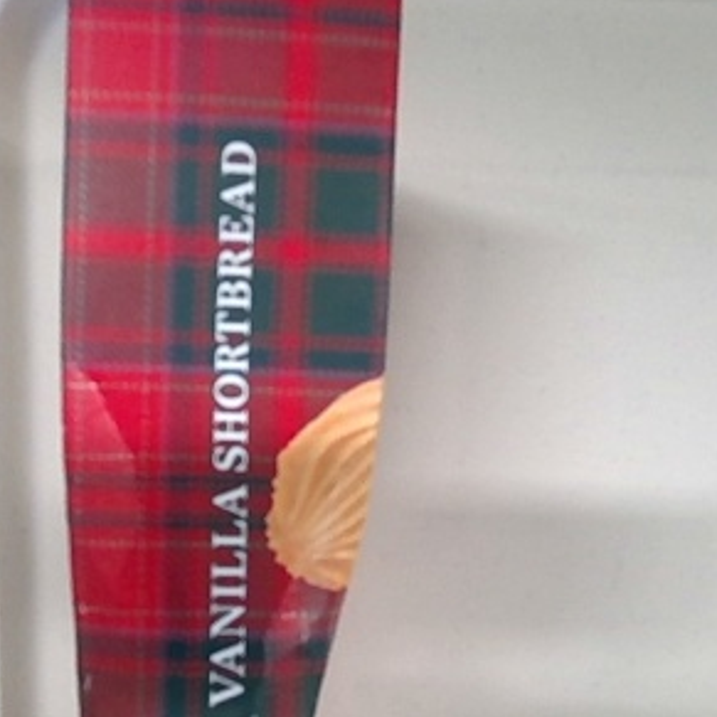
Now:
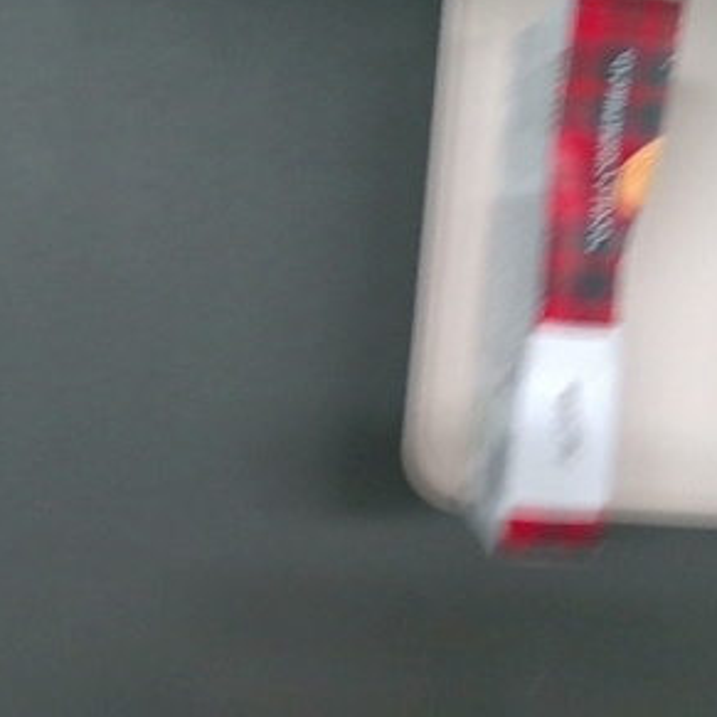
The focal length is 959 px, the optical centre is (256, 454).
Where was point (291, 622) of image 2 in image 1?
out of view
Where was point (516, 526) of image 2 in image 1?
out of view
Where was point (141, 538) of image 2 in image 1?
out of view
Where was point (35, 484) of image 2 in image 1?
out of view
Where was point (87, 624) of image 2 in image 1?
out of view
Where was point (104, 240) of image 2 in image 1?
out of view
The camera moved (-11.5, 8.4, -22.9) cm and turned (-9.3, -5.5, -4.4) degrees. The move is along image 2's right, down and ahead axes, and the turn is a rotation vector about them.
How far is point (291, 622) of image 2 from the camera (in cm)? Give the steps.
Match in image 1: out of view, so can't triangulate
Estimated depth ≈ 49.9 cm
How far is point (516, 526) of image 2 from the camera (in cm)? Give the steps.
Match in image 1: out of view, so can't triangulate
Estimated depth ≈ 39.0 cm
